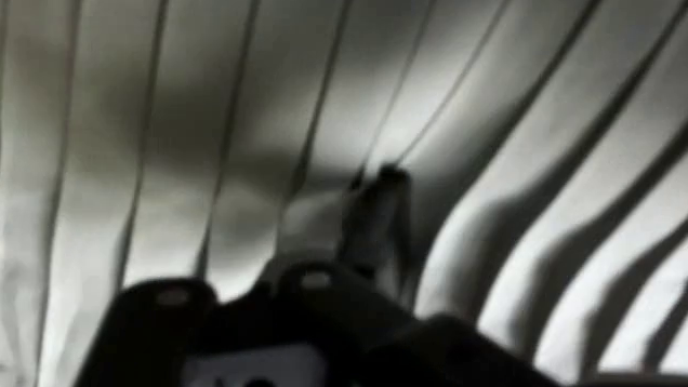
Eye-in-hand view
depth at the spot at pixel (392, 279): 13.9 cm
camera-to-spot at pixel (603, 37) distance: 14.1 cm
direct distance the spot at pixel (343, 207)–the spot at pixel (603, 37): 6.3 cm
